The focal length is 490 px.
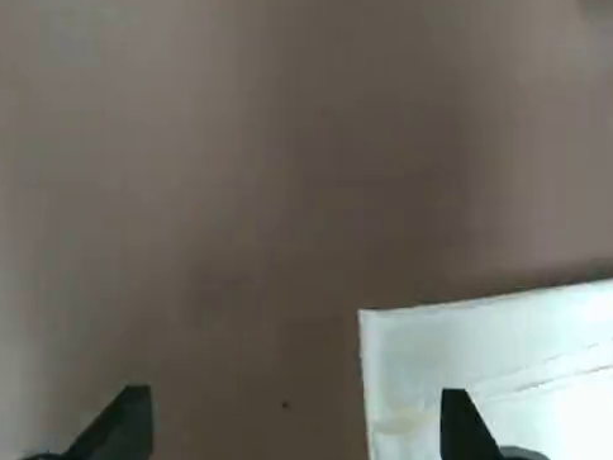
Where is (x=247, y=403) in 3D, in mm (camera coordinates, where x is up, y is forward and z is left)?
(-97, 273, 33)

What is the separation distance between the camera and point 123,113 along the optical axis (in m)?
0.273

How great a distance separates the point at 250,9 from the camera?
294 millimetres

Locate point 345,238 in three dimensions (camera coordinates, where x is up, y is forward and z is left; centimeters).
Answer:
(-0.5, 29.4, -2.3)

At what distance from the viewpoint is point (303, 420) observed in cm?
27.9

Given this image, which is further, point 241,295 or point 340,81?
point 340,81

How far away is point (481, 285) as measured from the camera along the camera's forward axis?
0.310 metres

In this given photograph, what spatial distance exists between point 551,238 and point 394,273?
0.117 m

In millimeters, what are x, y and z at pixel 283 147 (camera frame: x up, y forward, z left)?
(48, 291, 13)

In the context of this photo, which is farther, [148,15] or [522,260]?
[522,260]

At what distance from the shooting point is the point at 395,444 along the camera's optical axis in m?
0.283

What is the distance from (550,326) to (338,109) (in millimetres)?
195

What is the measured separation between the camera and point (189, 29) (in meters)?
0.285

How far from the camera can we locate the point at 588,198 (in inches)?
13.14

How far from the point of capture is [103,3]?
0.907ft

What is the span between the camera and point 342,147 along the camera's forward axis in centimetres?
29.9

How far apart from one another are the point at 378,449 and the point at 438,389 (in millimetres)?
50

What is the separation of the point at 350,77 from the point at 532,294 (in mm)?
181

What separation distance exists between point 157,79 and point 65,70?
0.156ft

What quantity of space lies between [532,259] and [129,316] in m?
0.252

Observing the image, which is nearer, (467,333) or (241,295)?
(241,295)

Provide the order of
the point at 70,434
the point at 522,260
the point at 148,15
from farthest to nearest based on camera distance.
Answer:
the point at 522,260 > the point at 148,15 > the point at 70,434

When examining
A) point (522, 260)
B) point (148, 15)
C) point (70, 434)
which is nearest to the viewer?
point (70, 434)
